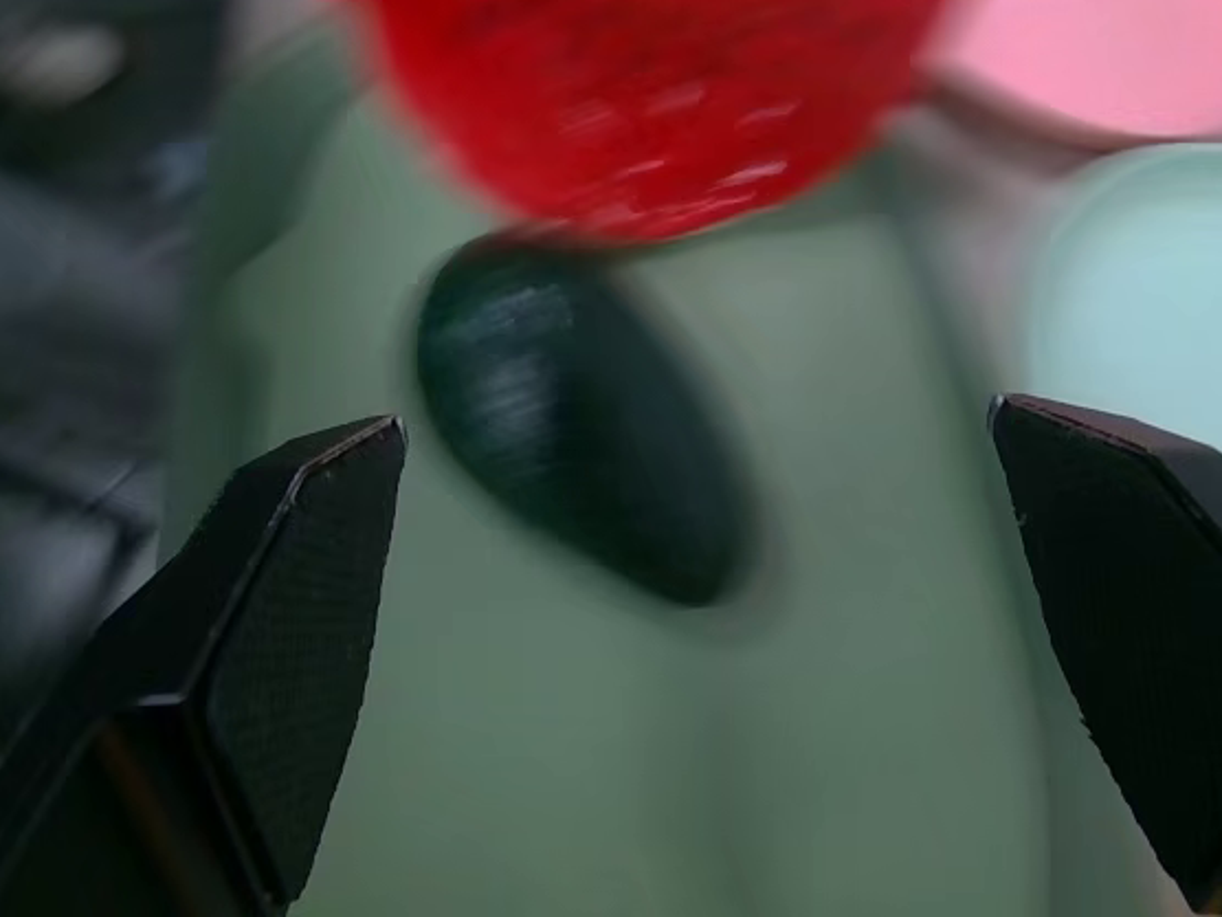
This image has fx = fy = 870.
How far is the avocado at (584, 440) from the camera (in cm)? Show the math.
Actual span ≈ 9.0 cm
Endpoints: (464, 248), (688, 605)
Span in the image = sqrt((688 - 464)^2 + (605 - 248)^2) = 421 px
Depth = focal length * actual span / span in the image = 870 * 9.0 / 421 = 18.6 cm
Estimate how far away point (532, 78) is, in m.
0.193
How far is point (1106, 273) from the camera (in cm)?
25.3
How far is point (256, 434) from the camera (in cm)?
19.7
